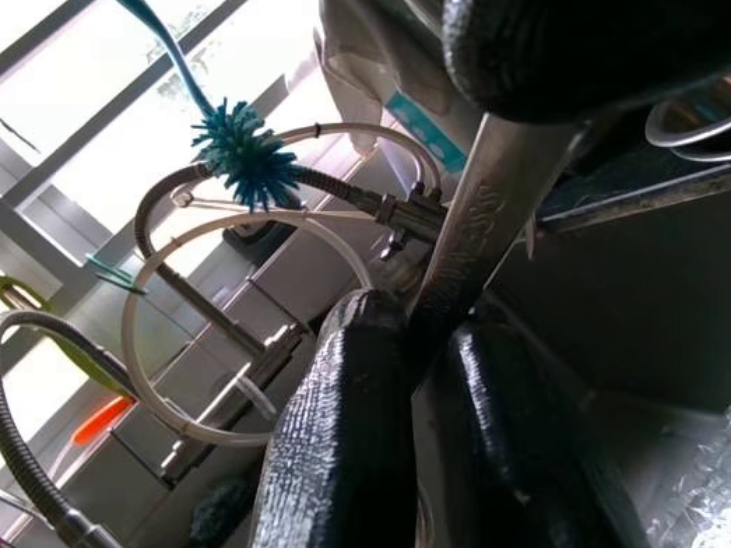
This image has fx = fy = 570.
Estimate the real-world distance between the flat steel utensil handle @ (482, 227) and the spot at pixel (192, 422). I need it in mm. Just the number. 493
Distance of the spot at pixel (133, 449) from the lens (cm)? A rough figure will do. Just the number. 54
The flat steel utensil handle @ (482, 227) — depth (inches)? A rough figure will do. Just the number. 3
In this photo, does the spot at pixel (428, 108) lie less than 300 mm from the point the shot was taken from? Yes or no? no
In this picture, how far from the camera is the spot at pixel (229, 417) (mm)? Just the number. 532
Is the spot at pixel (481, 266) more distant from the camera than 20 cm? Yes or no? no
